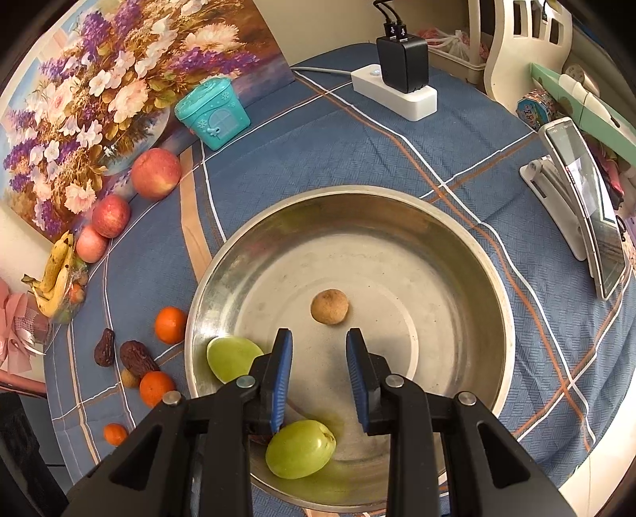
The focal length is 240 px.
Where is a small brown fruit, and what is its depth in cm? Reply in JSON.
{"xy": [330, 306], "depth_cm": 15.8}
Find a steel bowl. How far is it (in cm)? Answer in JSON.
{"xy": [427, 295], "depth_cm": 16.1}
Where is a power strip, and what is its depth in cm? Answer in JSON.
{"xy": [418, 105], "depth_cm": 19.9}
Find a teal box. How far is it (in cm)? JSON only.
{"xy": [213, 112], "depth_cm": 24.1}
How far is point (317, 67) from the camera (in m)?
0.311
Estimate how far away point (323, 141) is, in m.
0.230
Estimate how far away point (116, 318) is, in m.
0.251
